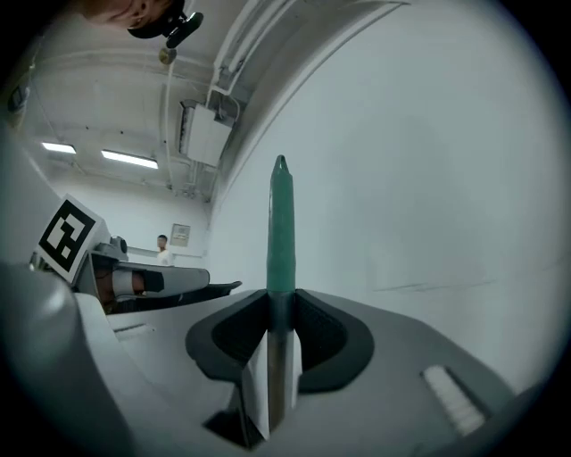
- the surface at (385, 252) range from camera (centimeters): 18.8
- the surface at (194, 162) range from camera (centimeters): 226.5
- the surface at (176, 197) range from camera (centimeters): 311.9
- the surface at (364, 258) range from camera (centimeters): 21.7
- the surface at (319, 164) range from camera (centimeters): 34.8
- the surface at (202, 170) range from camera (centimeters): 252.0
